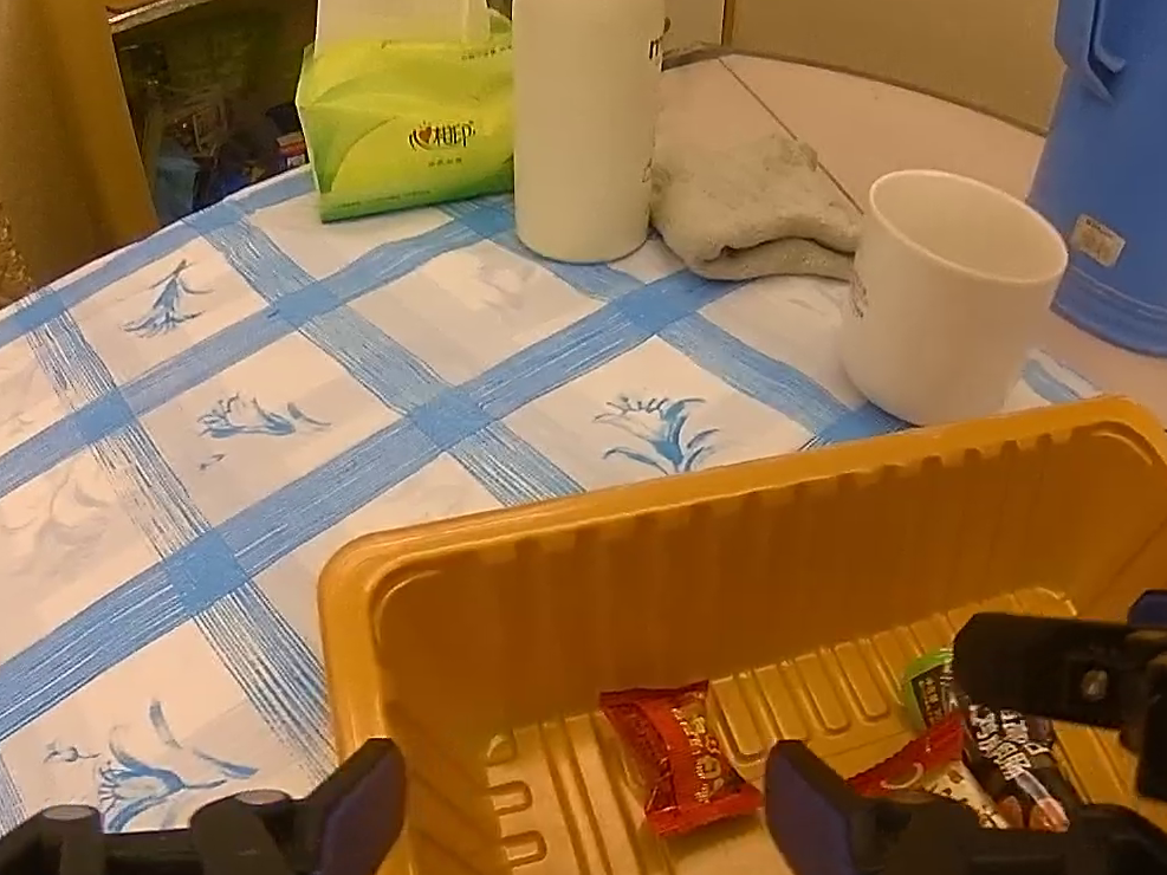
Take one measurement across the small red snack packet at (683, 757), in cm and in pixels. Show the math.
Physical size ≈ 4.1 cm
Endpoints: (654, 689), (710, 822)
Size in pixels = √((710 − 654)² + (822 − 689)²) = 144 px
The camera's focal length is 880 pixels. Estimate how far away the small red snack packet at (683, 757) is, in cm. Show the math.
Distance from the camera = focal length × physical size ÷ size in pixels = 880 × 4.1 ÷ 144 = 25.1 cm
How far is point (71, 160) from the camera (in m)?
1.006
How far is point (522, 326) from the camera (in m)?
0.387
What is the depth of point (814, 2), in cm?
105.2
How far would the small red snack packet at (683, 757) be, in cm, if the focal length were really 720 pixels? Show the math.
Distance from the camera = focal length × physical size ÷ size in pixels = 720 × 4.1 ÷ 144 = 20.5 cm
